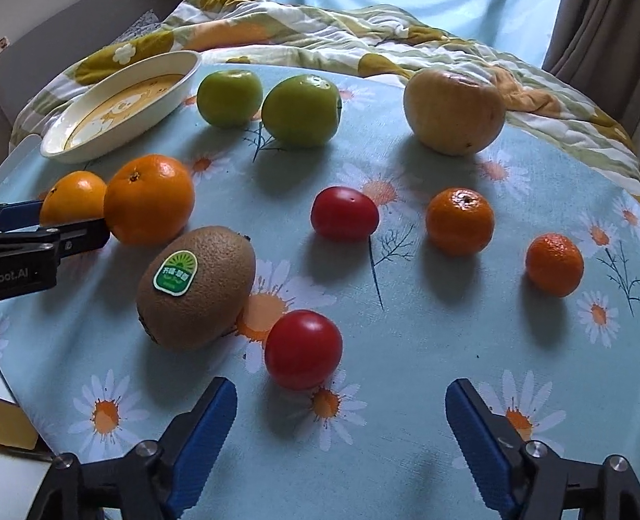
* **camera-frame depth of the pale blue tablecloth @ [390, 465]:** 11.0 centimeters
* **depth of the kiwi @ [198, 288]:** 12.5 centimeters
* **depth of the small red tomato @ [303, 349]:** 11.7 centimeters
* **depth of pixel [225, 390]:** 9.9 centimeters
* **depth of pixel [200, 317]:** 12.4 centimeters
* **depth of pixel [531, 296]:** 15.0 centimeters
